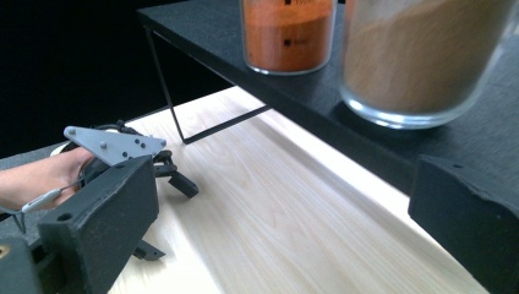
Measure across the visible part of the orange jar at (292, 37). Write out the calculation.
Real size ≈ 5.2 cm
Edges: (244, 37), (331, 37)
Size in pixels = 331 − 244 = 87 px
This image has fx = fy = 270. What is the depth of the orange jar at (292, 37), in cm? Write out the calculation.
Depth = focal length × real size / size in pixels = 270 × 5.2 / 87 = 16.1 cm
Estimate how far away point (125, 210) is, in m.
0.072
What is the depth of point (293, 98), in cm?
13.7
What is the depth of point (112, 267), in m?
0.066
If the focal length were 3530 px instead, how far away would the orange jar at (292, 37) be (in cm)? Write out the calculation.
Depth = focal length × real size / size in pixels = 3530 × 5.2 / 87 = 211.0 cm
